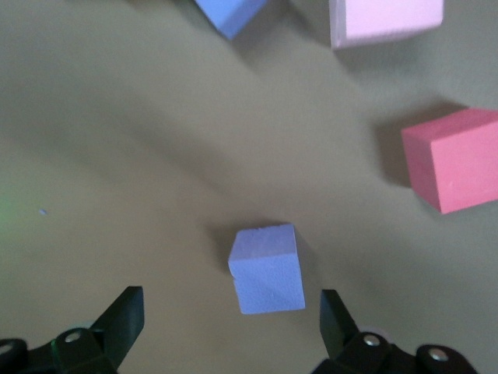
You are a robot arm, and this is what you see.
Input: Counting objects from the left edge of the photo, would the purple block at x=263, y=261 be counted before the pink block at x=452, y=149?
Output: Yes
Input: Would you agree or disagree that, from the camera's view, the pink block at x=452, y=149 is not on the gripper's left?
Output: Agree
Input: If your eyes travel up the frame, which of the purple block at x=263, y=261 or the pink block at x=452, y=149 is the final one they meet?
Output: The pink block
